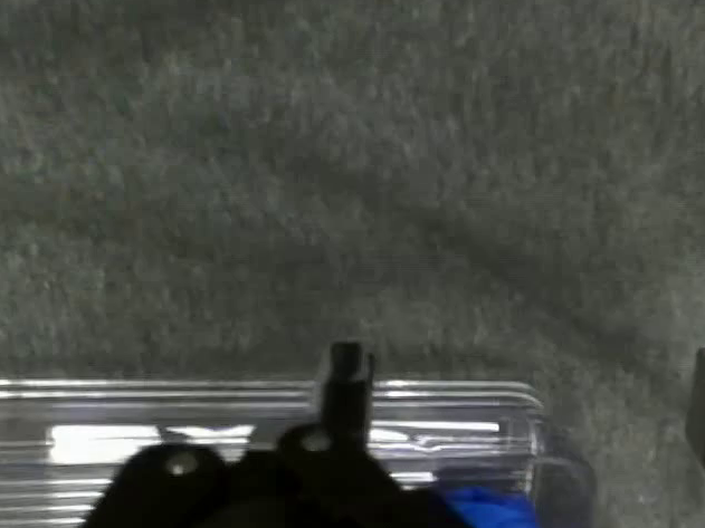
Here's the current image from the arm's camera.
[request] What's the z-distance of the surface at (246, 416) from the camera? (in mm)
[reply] About 183 mm.
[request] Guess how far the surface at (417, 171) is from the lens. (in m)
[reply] About 0.172 m.
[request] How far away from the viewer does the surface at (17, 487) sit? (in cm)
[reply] About 18.1 cm.
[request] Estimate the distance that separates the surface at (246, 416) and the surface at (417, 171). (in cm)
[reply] About 6.6 cm.
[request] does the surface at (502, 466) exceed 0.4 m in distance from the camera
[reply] No.
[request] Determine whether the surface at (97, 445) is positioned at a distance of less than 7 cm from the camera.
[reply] No.
